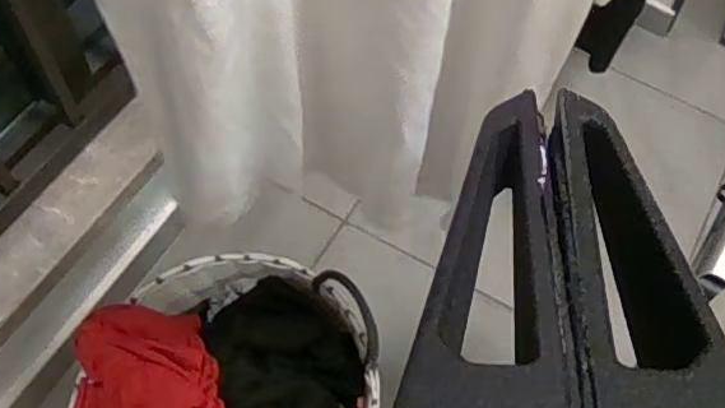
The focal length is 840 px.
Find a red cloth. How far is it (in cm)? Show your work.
Position in the image: (149, 389)
Opposite edges: (79, 388), (221, 401)
Span in the image = √((221 - 79)² + (401 - 388)²) = 143 px
Real span ≈ 17.1 cm
Distance from the camera = focal length × real span / span in the image = 840 × 17.1 / 143 = 100.4 cm
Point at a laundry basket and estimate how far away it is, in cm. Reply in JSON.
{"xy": [212, 278], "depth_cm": 108.5}
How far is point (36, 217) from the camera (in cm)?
119.8
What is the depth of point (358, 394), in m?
1.04
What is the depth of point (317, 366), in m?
1.05
